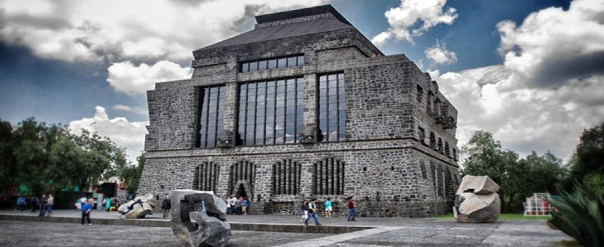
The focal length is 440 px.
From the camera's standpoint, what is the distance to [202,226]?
11.2 metres

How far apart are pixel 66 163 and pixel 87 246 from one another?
30.8 m

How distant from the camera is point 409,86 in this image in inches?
1072

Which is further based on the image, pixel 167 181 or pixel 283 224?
pixel 167 181

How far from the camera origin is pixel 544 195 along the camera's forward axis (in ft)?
87.6

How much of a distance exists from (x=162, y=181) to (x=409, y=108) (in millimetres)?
19147

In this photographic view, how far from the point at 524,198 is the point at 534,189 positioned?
1.56 m

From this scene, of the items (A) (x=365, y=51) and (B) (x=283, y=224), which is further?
(A) (x=365, y=51)

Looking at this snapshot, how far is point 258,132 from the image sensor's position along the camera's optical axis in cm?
3155

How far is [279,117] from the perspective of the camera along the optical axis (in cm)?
3108

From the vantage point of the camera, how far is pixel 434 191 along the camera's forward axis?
3025cm

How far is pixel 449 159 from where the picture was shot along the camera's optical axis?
122 feet

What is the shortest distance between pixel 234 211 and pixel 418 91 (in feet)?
48.1

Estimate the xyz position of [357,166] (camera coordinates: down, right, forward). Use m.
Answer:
(2.64, 3.42, 27.42)

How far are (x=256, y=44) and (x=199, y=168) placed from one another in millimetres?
10117

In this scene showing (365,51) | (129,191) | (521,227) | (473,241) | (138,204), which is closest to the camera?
(473,241)

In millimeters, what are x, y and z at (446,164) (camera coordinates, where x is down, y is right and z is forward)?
(3302, 11635, 35688)

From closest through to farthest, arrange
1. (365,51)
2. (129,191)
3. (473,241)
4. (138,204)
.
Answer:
(473,241) → (138,204) → (365,51) → (129,191)

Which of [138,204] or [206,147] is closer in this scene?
[138,204]

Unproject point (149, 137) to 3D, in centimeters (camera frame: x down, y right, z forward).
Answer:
(111, -1212, 3503)

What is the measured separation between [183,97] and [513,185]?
110 feet

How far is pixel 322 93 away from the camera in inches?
1187

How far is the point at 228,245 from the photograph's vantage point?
1184 centimetres
